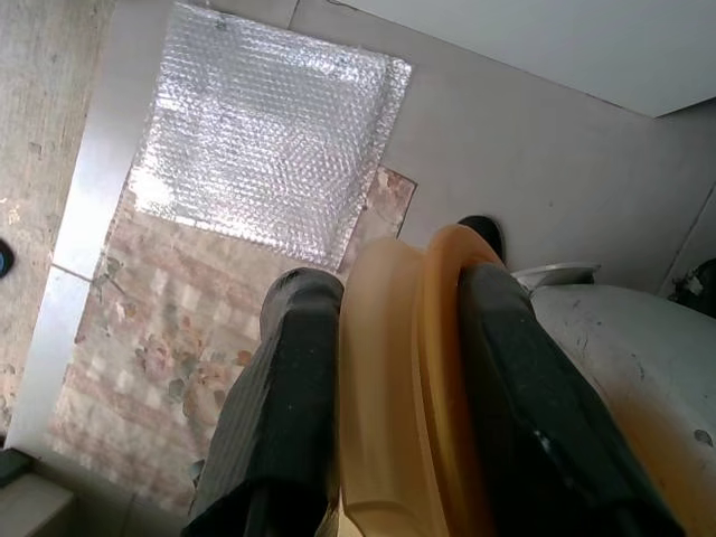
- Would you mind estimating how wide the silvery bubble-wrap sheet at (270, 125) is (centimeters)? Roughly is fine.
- approx. 32 cm
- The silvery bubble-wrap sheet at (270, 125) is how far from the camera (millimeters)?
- approx. 607 mm
